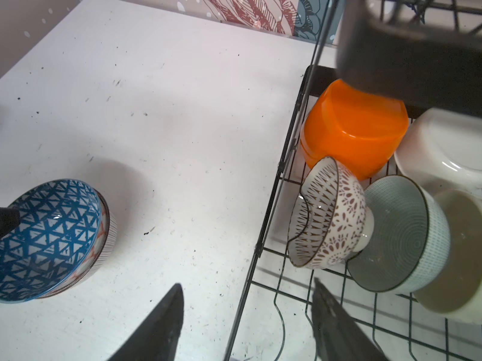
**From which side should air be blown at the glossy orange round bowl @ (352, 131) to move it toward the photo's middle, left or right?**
right

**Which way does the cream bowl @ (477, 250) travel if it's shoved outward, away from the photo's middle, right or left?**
right

